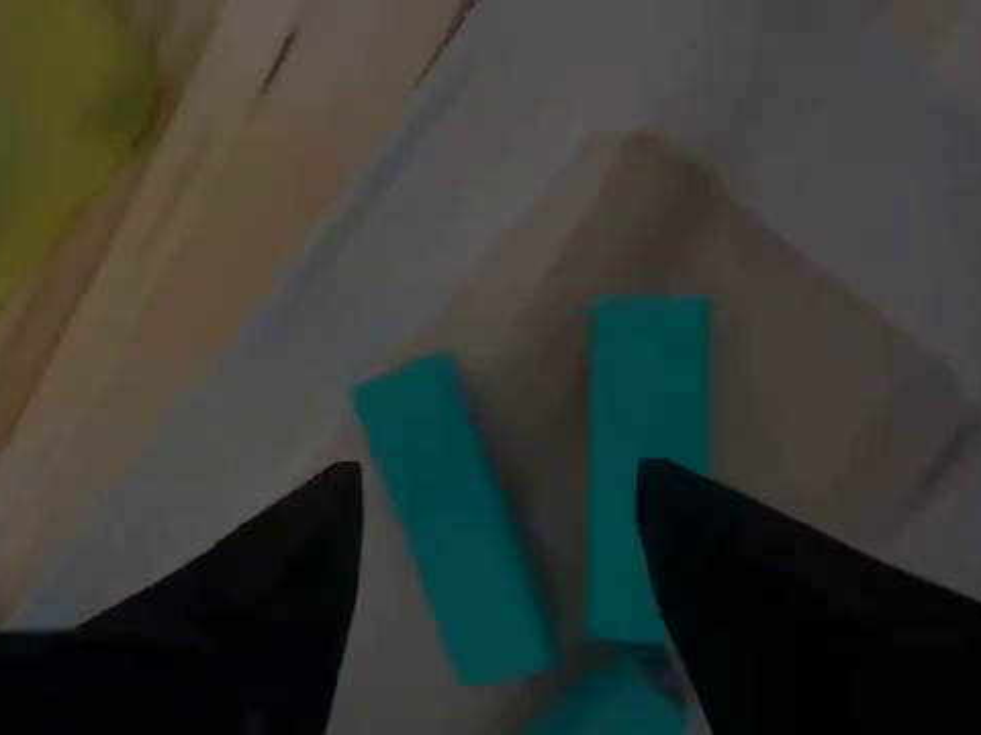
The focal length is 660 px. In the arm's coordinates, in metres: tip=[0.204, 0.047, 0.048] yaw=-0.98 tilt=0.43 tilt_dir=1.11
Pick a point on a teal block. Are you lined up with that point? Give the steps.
Teal block: pixel (409, 405)
Where the gripper would land: (530, 455)
Gap right in the picture ≈ -0.026 m
Gap up in the picture ≈ 0.013 m
Picture right, in the arm's axes = (cos(yaw), sin(yaw)) = (cos(-0.98), sin(-0.98)) = (0.557, -0.830)
Picture up, in the arm's axes = (-sin(yaw), cos(yaw)) = (0.830, 0.557)
Move = gap right · picture right + gap up · picture up = -0.026 · (0.557, -0.830) + 0.013 · (0.830, 0.557) = (-0.004, 0.029) m
New position = tip + move = (0.204, 0.047) + (-0.004, 0.029) = (0.200, 0.076) m
Length of the move = √((-0.004)² + 0.029²) = 0.029 m
Lined up (within 0.02 m)? 0.029 ≥ 0.02, so no
